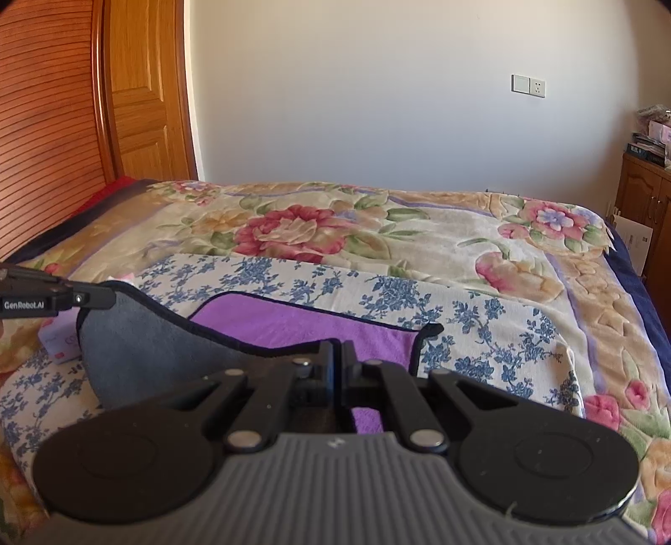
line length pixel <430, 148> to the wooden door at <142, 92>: 1.61 meters
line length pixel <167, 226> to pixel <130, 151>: 1.05 meters
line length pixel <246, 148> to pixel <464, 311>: 1.73 meters
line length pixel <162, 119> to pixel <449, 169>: 1.66 meters
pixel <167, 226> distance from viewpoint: 0.72 meters
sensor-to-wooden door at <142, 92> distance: 1.27 meters
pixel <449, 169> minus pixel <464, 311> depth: 1.04 meters
